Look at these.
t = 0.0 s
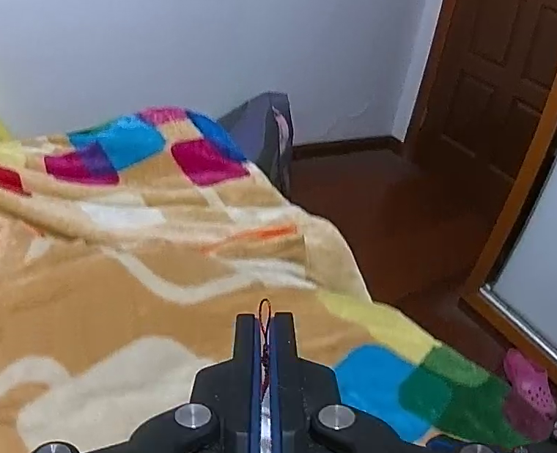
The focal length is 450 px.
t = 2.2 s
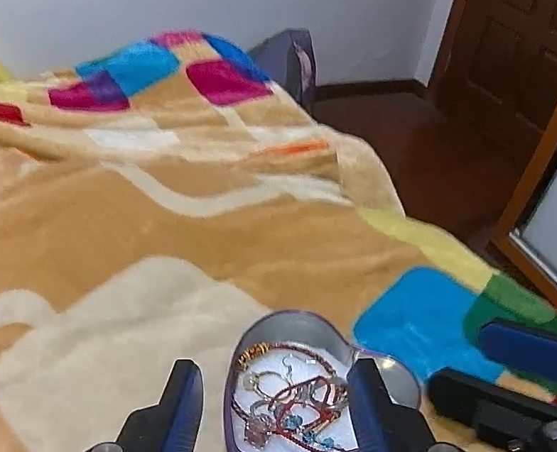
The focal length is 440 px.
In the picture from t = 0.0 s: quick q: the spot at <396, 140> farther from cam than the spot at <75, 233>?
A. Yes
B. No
A
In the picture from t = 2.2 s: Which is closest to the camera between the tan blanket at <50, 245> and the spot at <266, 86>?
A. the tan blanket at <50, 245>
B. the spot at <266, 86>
A
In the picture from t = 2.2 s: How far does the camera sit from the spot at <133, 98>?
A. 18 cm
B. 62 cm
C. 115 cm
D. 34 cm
B
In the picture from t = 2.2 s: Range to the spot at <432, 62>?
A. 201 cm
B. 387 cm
A
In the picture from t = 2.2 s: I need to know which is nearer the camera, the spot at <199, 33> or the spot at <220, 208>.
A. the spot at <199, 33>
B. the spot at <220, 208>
B
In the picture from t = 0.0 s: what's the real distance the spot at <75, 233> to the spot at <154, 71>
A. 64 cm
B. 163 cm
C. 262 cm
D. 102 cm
D
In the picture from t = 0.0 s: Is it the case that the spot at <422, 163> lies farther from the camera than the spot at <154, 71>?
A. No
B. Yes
B
